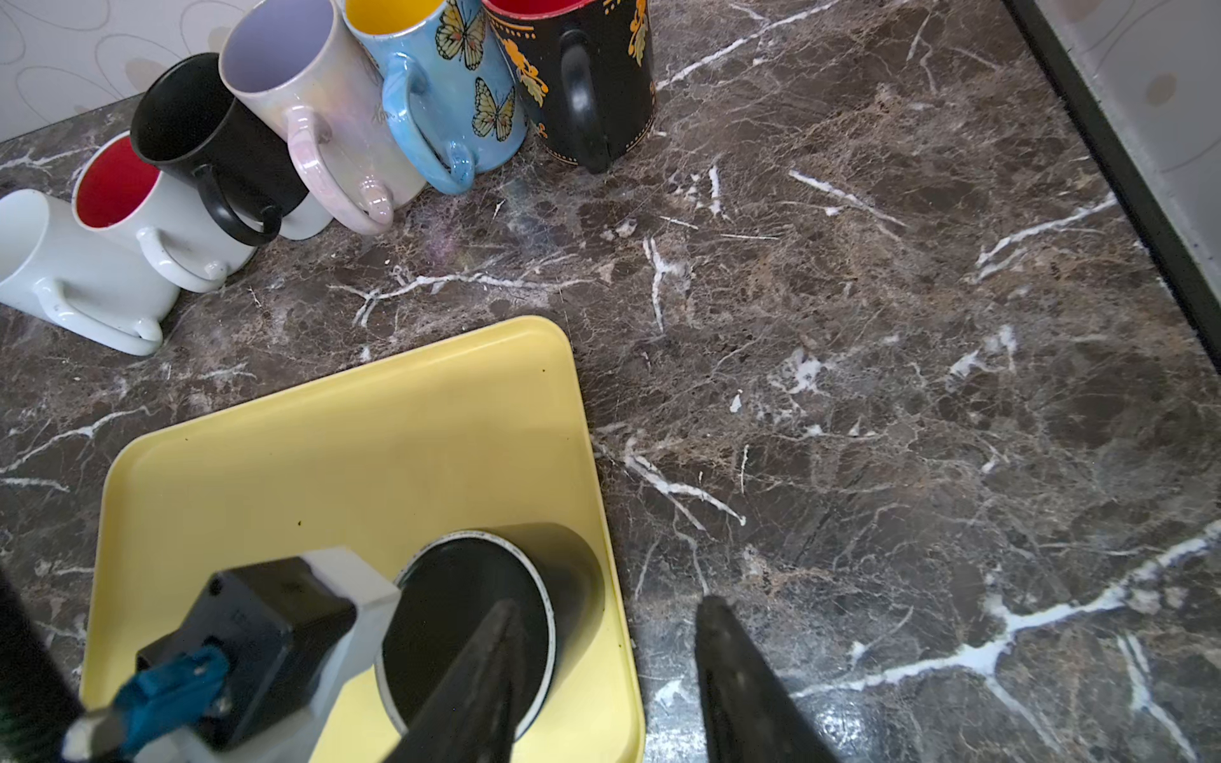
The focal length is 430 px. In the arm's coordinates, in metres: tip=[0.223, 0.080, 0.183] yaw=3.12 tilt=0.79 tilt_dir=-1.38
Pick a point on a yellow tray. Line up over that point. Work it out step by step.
Yellow tray: at (344, 436)
Spot straight below the gripper: (666, 555)
Offset right in the image ≈ -0.234 m
Offset up in the image ≈ 0.075 m
Image right, in the arm's axes = (cos(yaw), sin(yaw)) = (cos(3.12), sin(3.12)) = (-1.000, 0.022)
Image up, in the arm's axes = (-sin(yaw), cos(yaw)) = (-0.022, -1.000)
Move = offset right * image right + offset up * image up = -0.234 * (-1.000, 0.022) + 0.075 * (-0.022, -1.000) = (0.232, -0.080) m
New position = tip + move = (0.223, 0.080) + (0.232, -0.080) = (0.455, 0.000) m
Distance to move = sqrt(0.232^2 + (-0.080)^2) = 0.245 m
Lined up before moving (within 0.02 m)? 0.245 >= 0.02, so no
